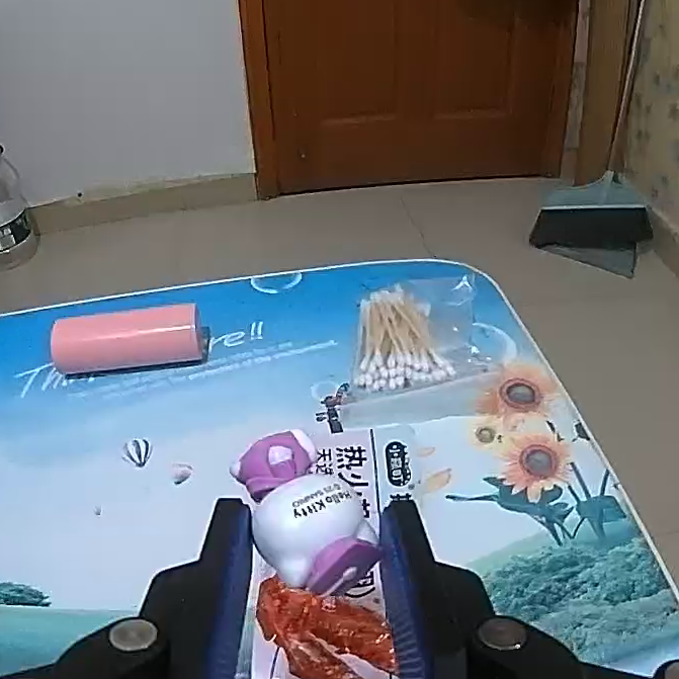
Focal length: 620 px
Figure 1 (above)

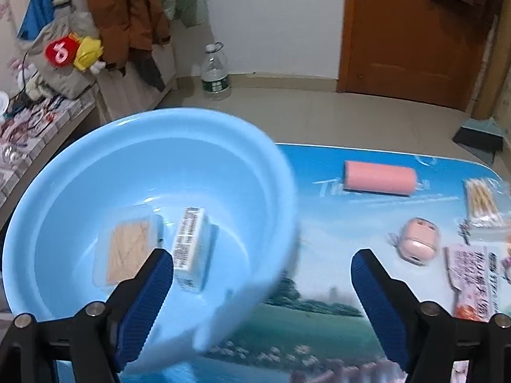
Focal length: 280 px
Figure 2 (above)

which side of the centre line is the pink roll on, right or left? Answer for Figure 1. left
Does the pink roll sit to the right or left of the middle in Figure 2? right
